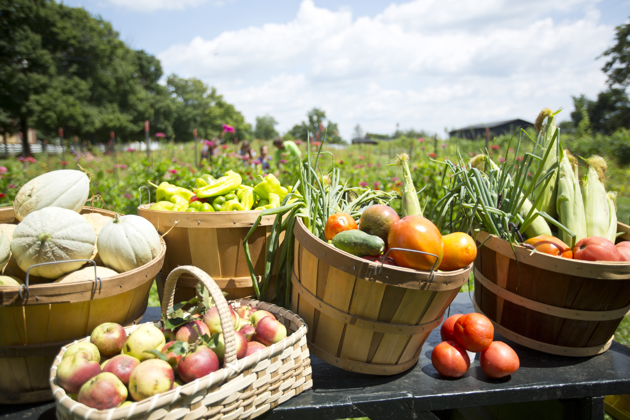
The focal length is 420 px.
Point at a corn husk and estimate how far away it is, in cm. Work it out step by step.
Position in the image: (548, 163)
Opposite edges: (547, 108), (549, 215)
Size in the image = sqrt((549 - 547)^2 + (215 - 108)^2) = 107 px
Physical size: about 27.2 cm
Depth = focal length * physical size / size in the image = 420 * 27.2 / 107 = 106.8 cm
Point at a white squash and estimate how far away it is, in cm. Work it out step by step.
Position in the image: (52, 241)
Opposite edges: (10, 248), (95, 235)
Size in the image = sqrt((95 - 10)^2 + (248 - 235)^2) = 86 px
Physical size: about 15.4 cm
Depth = focal length * physical size / size in the image = 420 * 15.4 / 86 = 75.2 cm
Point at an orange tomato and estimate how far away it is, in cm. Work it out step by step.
Position in the image: (416, 241)
Opposite edges: (394, 224), (440, 262)
Size in the image = sqrt((440 - 394)^2 + (262 - 224)^2) = 60 px
Physical size: about 10.7 cm
Depth = focal length * physical size / size in the image = 420 * 10.7 / 60 = 74.9 cm
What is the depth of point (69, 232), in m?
0.78
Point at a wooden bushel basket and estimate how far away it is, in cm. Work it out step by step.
Position in the image: (367, 306)
Opposite edges: (291, 281), (436, 326)
Size in the image = sqrt((436 - 291)^2 + (326 - 281)^2) = 152 px
Physical size: about 28.7 cm
Depth = focal length * physical size / size in the image = 420 * 28.7 / 152 = 79.3 cm
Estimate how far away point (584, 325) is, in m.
0.89
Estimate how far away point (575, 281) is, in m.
0.84
